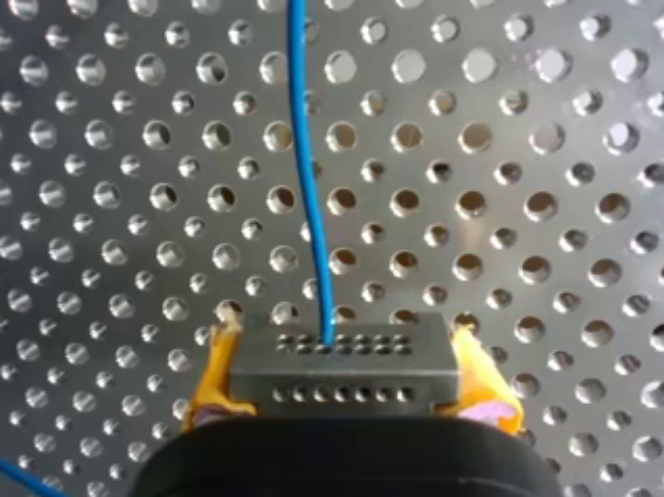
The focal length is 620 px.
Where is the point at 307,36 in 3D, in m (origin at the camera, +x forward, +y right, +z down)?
(0.186, -0.007, -0.062)

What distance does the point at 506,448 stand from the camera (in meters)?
0.083

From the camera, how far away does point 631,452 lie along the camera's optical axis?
205 millimetres

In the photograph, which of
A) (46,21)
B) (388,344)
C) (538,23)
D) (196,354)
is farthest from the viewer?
(196,354)

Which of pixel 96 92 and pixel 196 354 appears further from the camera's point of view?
pixel 196 354

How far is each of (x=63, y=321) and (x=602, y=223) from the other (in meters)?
0.186

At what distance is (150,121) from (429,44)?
8.9 centimetres

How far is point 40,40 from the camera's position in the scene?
7.86 inches

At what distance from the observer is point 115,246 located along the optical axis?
0.217 meters

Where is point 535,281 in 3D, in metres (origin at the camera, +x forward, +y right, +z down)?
(0.195, 0.064, 0.010)

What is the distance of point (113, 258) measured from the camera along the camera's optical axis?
21.8 centimetres

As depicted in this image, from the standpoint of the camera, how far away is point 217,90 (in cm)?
19.4

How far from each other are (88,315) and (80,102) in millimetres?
74

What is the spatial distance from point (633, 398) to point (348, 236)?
0.345 ft

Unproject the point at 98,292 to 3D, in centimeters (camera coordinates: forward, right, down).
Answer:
(22.2, -8.2, 1.6)

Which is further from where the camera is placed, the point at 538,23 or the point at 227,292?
the point at 227,292

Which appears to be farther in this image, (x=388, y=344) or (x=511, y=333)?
(x=511, y=333)

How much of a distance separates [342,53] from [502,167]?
0.058 m

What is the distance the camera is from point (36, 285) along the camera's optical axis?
0.740 ft

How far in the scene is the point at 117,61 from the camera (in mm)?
197

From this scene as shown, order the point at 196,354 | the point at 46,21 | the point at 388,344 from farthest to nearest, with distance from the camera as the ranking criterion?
the point at 196,354 > the point at 46,21 > the point at 388,344

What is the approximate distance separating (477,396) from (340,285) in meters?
0.093

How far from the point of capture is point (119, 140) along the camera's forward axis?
0.204m
